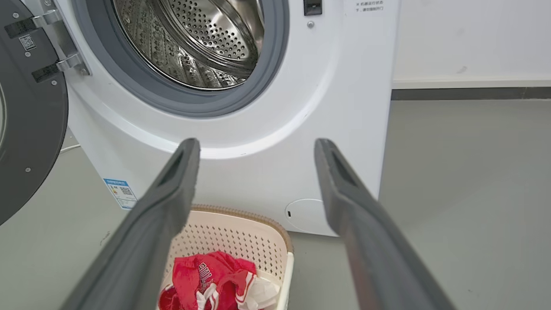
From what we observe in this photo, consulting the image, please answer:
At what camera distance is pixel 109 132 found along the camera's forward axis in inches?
21.83

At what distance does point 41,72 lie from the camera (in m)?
0.422

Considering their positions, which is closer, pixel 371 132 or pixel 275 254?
pixel 371 132

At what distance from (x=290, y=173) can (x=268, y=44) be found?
22.9 centimetres

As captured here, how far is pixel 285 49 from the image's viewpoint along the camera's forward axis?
1.310ft

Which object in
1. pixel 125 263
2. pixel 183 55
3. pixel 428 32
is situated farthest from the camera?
pixel 428 32

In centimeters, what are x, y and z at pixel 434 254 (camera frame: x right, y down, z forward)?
(31.1, 19.5, 61.5)

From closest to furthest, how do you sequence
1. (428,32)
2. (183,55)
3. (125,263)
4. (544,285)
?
(125,263) → (544,285) → (183,55) → (428,32)

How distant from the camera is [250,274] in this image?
0.544m

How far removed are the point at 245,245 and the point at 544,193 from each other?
669 millimetres

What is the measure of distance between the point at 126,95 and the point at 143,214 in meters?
0.510

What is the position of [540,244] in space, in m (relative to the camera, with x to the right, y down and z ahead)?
(0.510, 0.172, 0.601)

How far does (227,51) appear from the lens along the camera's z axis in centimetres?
79.5

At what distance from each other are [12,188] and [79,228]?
14.40 inches

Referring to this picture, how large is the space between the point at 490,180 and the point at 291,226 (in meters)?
0.498

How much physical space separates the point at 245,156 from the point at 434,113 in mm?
721

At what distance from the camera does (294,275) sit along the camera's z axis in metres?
0.607

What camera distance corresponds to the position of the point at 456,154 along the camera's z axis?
813 mm

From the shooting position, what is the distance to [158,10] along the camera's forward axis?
0.725 meters

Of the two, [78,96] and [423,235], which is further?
[423,235]

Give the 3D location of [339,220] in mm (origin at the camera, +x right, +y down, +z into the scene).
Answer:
(19, 19, 91)

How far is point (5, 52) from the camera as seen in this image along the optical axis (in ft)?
1.221

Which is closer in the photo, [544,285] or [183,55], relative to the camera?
[544,285]
